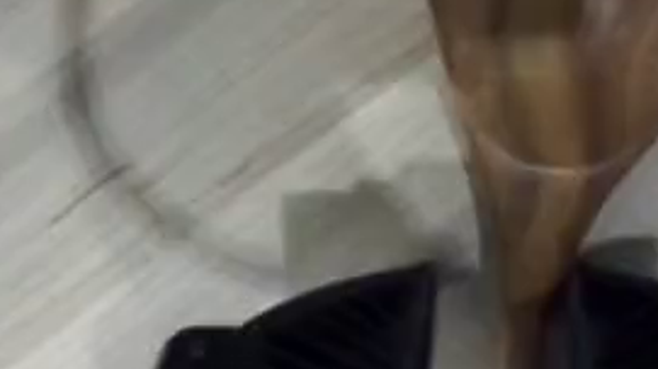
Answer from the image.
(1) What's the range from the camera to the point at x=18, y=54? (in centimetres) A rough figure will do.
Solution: 20 centimetres
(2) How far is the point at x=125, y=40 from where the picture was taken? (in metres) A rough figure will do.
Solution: 0.20 metres
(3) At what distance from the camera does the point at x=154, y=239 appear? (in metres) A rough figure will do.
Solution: 0.21 metres
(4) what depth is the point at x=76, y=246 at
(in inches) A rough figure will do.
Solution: 8 inches
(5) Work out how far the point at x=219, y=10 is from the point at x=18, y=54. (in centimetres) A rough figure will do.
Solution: 4 centimetres
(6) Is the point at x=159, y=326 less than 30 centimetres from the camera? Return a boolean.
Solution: True
